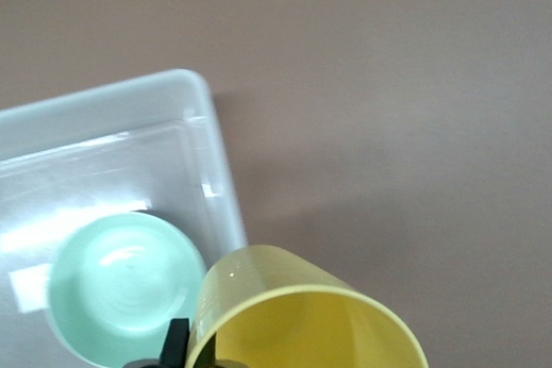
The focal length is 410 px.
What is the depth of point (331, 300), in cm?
18.5
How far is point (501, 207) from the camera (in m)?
0.378
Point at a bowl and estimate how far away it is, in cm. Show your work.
Position in the image: (123, 282)
Opposite edges: (69, 348), (174, 226)
Size in pixels = √((174 - 69)² + (348 - 226)²) = 161 px
True size ≈ 12.5 cm
Depth = focal length · true size / size in pixels = 410 · 12.5 / 161 = 31.8 cm
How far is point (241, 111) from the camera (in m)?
0.360
